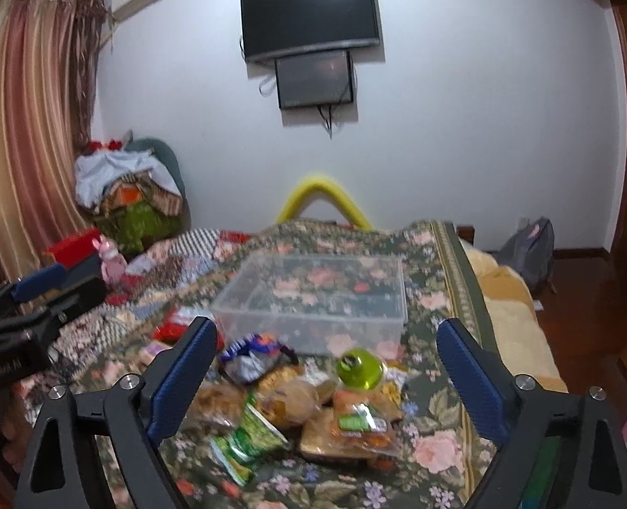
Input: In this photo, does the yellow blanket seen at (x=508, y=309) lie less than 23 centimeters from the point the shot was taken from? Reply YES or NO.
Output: NO
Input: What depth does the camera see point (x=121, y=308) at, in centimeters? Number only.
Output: 83.6
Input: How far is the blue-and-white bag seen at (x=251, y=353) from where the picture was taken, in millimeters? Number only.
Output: 312
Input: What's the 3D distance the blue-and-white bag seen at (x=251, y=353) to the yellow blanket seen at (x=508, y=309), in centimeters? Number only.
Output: 39.9
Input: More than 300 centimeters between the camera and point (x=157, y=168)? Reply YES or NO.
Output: NO
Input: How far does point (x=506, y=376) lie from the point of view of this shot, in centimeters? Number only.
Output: 7.0
